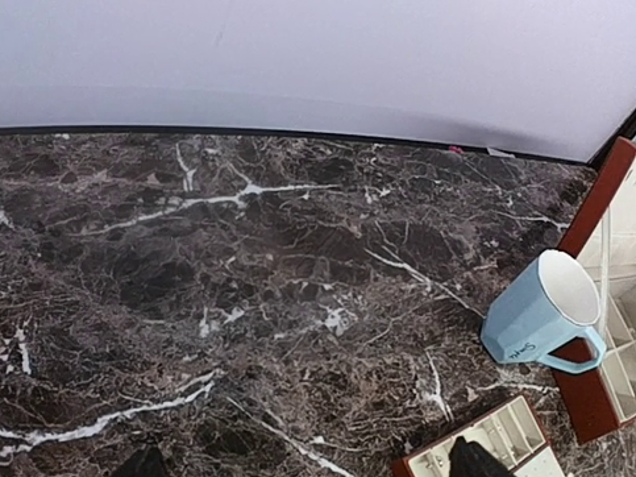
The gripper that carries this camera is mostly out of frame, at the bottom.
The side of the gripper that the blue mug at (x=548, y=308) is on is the right.
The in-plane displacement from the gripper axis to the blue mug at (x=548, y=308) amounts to 0.208 metres right and 0.110 metres down.
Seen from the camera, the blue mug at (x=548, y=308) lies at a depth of 0.340 metres.
